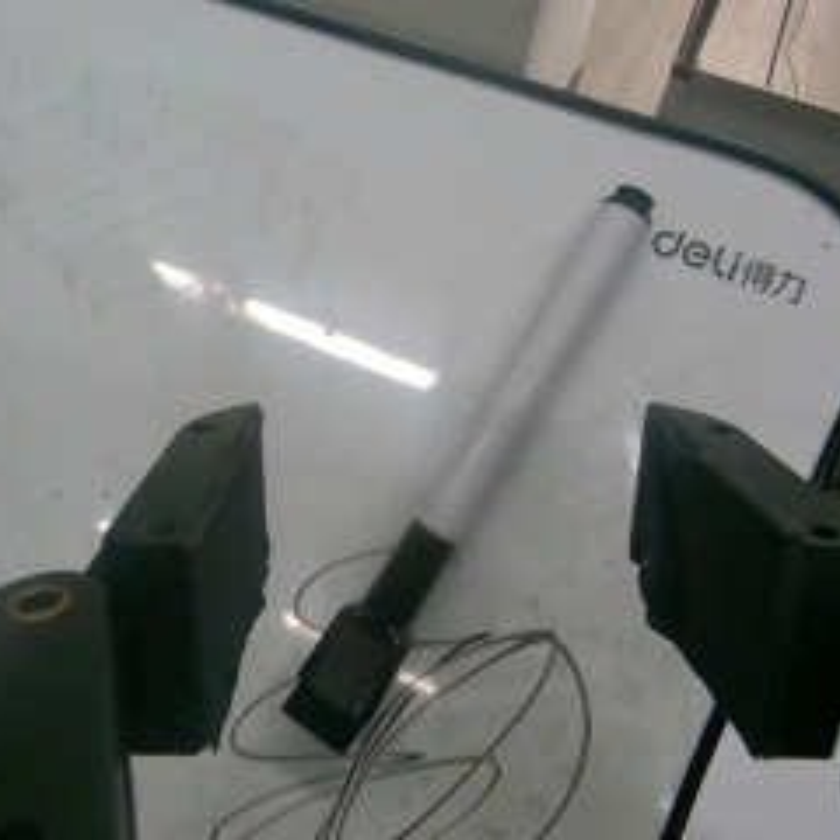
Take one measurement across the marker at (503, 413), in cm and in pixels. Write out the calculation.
True size ~ 12.5 cm
Endpoints: (311, 734), (637, 191)
Apparent size = sqrt((637 - 311)**2 + (734 - 191)**2) = 633 px
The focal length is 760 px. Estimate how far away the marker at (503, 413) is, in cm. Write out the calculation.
Distance from the camera = focal length * true size / apparent size = 760 * 12.5 / 633 = 15.0 cm
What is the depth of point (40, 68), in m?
0.182
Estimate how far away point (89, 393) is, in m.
0.171
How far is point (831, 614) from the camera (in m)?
0.070
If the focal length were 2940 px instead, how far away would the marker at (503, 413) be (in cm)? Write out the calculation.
Distance from the camera = focal length * true size / apparent size = 2940 * 12.5 / 633 = 58.1 cm
